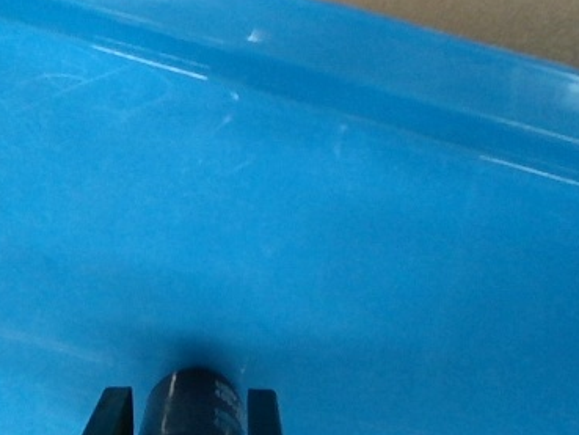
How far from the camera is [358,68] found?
13.6 centimetres

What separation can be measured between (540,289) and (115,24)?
0.129m

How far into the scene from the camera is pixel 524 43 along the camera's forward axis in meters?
0.152

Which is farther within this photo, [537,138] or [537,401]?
[537,401]

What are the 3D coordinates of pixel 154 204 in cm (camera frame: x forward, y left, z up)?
(16.4, 3.7, 0.3)

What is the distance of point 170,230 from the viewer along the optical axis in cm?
16.6

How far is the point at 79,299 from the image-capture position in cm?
17.3

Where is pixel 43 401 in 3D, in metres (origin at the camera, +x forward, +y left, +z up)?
(0.184, 0.078, -0.058)

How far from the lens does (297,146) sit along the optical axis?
15.9cm

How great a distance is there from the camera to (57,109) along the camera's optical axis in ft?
0.511

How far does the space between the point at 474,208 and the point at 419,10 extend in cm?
5.2

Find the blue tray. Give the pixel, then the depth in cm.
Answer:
(378, 116), 15.5 cm

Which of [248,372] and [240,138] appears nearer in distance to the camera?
[240,138]

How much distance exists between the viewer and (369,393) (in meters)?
0.181

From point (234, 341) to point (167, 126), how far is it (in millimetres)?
65

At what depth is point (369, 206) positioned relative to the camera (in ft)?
0.536

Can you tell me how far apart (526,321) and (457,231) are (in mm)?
33
